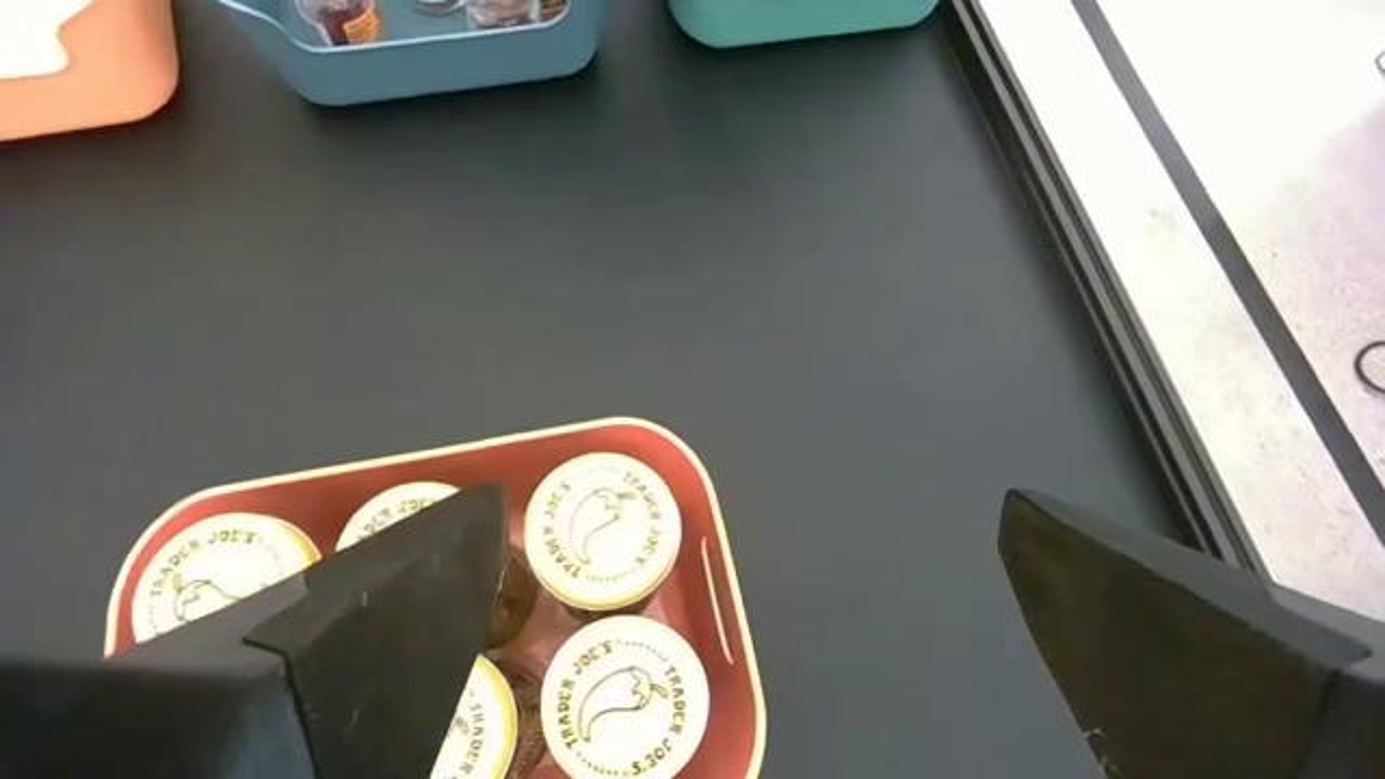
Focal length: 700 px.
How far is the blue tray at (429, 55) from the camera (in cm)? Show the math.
Real span ≈ 17.5 cm
Edges: (260, 53), (594, 53)
Span in pixels = 594 - 260 = 334 px
Depth = focal length * real span / span in pixels = 700 * 17.5 / 334 = 36.7 cm
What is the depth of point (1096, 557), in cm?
8.4
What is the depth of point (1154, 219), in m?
1.552
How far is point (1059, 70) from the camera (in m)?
1.697
